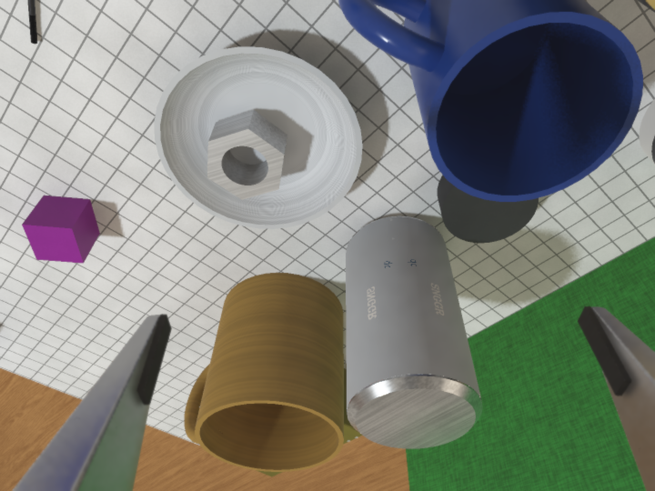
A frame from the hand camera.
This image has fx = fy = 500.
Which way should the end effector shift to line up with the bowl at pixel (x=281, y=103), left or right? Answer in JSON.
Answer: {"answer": "left"}
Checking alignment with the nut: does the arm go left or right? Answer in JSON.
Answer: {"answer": "left"}
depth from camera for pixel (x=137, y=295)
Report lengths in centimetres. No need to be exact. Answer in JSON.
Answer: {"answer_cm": 37}
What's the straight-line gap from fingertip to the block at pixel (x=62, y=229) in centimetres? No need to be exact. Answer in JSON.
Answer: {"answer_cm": 25}
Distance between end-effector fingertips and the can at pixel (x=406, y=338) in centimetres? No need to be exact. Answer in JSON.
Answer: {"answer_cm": 14}
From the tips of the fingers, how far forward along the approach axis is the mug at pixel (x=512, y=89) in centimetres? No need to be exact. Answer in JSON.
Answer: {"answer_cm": 16}
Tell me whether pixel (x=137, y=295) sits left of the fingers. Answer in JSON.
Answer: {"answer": true}
